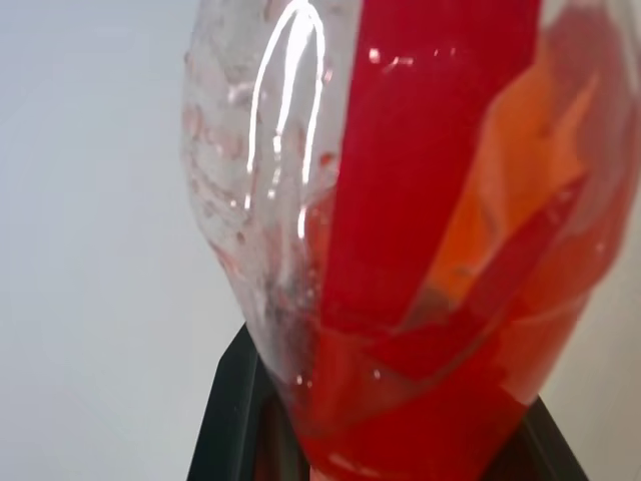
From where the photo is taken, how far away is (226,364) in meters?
0.07

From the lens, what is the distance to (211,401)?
6.5 centimetres

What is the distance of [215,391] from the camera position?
0.07m

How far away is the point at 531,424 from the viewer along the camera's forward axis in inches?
2.69

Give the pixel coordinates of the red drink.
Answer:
(421, 330)

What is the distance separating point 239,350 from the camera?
0.07 m
